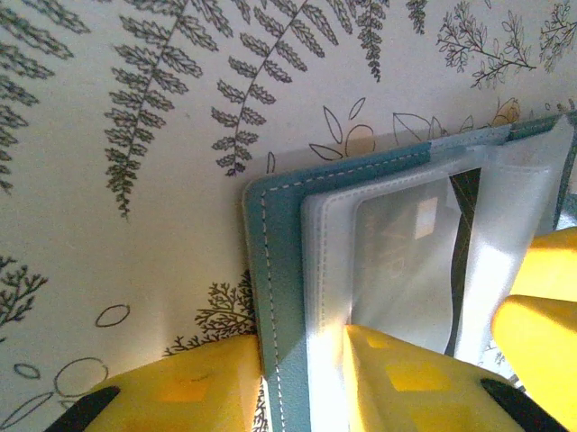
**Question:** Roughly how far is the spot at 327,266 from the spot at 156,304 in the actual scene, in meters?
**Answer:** 0.039 meters

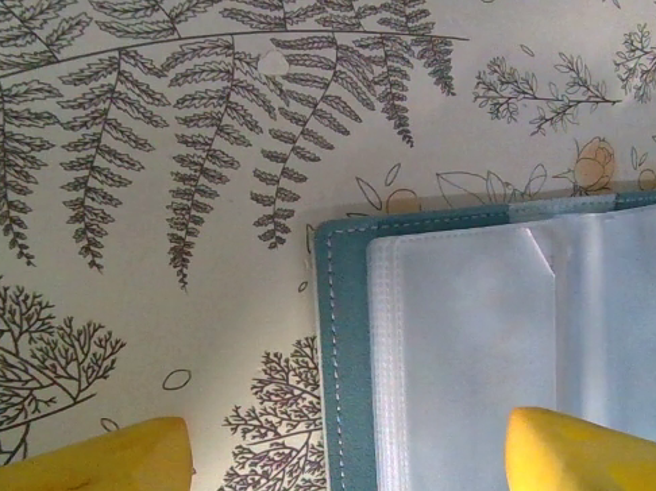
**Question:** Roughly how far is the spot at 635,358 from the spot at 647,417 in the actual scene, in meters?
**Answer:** 0.022 meters

